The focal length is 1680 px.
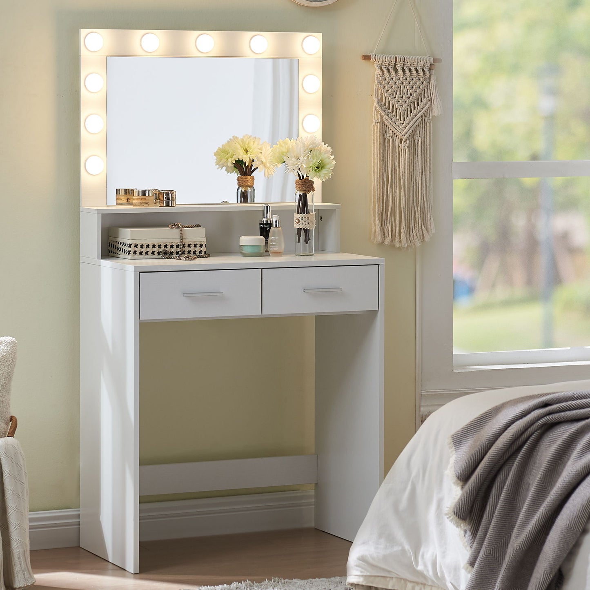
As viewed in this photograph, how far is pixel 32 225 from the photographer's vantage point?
5.60 meters

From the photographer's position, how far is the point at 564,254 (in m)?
6.89

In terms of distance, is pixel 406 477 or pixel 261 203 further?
pixel 261 203

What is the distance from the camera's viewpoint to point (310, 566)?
535 cm

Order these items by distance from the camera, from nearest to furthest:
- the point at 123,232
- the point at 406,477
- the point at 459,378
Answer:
the point at 406,477, the point at 123,232, the point at 459,378

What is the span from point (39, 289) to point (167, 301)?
81 centimetres

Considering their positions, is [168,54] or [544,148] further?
[544,148]

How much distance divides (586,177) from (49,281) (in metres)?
2.41

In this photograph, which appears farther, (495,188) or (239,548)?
(495,188)

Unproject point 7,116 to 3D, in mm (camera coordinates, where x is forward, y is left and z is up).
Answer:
(5499, 942, 582)

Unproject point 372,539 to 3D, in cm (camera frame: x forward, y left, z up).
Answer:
(443, -21, -65)

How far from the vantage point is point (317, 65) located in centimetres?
604

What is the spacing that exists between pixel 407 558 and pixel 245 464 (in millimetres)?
1738

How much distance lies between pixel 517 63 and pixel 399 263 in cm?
98

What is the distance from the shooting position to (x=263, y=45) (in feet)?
19.4

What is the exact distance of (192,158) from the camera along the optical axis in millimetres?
5847

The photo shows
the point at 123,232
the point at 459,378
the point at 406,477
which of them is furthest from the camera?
the point at 459,378

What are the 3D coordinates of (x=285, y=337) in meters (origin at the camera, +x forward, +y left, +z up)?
(6.18, 0.03, -0.15)

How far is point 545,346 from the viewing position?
6.98 meters

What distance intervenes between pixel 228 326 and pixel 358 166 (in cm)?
78

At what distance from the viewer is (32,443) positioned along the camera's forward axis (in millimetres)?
5702

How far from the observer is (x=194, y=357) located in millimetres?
5981

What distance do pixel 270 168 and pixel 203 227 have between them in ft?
1.15
